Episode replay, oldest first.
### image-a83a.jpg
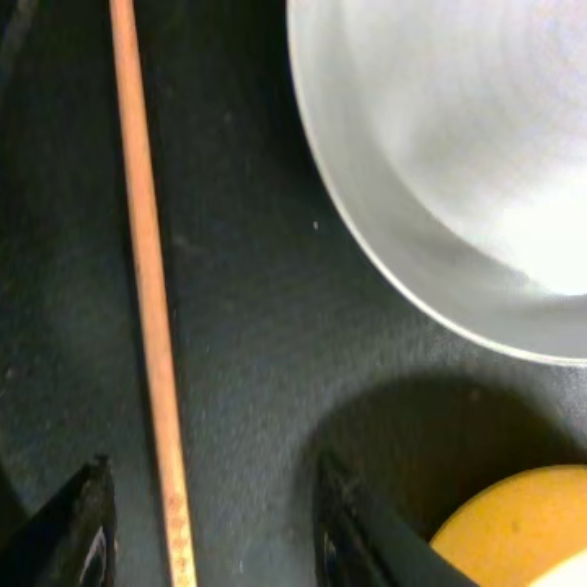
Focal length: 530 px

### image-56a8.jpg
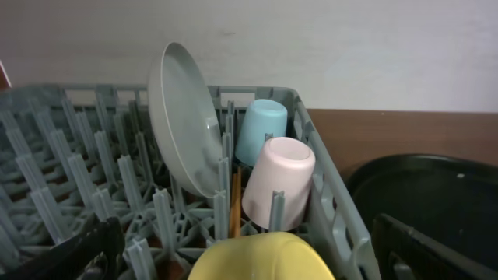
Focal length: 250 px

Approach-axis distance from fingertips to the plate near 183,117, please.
Looks like 9.3 inches.
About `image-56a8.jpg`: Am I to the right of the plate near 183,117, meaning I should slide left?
yep
